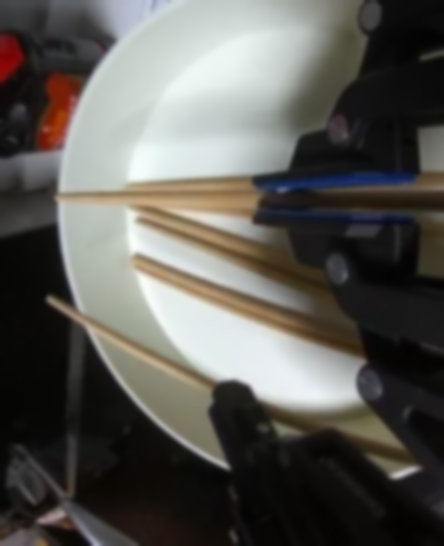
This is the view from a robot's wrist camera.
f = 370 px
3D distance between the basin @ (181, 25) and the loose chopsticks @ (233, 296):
17 cm
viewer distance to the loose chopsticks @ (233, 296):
25 cm
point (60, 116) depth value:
22 cm
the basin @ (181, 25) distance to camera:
16 cm
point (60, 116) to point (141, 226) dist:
10 cm
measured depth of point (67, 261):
25 cm
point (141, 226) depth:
27 cm
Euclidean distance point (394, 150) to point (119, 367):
25 cm
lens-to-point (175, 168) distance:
24 cm
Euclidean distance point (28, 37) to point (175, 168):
14 cm
